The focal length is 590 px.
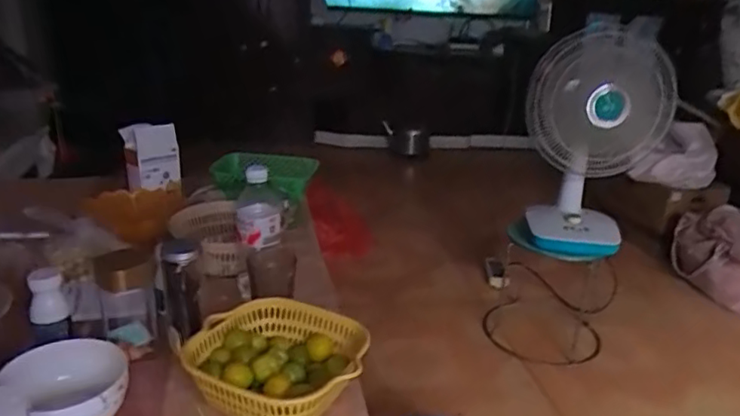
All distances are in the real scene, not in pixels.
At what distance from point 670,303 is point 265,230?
4.919ft

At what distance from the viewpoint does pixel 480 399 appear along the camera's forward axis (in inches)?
54.51

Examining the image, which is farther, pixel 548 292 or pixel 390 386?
pixel 548 292

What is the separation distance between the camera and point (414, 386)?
1380 millimetres

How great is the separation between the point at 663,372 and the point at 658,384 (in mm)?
66

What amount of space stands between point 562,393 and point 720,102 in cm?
128.8

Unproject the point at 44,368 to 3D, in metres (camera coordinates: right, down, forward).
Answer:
(-0.388, 0.192, 0.709)

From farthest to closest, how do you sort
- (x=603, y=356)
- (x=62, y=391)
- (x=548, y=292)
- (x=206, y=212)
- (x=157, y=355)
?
(x=548, y=292) > (x=603, y=356) > (x=206, y=212) > (x=157, y=355) > (x=62, y=391)

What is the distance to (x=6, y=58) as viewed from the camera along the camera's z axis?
1850 mm

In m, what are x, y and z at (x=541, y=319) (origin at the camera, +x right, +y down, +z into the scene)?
(0.491, 0.319, 1.682)

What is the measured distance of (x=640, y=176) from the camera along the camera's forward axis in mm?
2181

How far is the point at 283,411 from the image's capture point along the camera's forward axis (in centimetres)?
63.3

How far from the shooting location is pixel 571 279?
1.780 meters

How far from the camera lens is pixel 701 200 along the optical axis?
2091mm

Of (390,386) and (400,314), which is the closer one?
(390,386)

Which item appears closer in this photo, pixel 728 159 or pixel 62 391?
pixel 62 391

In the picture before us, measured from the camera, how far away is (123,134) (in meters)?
1.346

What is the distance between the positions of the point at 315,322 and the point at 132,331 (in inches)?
10.07

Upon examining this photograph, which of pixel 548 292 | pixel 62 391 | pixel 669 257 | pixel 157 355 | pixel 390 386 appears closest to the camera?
pixel 62 391

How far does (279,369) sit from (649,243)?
178.0cm

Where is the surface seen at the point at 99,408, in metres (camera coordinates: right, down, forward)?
(-0.293, 0.218, 0.641)

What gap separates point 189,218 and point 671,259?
163.4 centimetres

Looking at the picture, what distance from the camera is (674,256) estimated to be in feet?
6.601
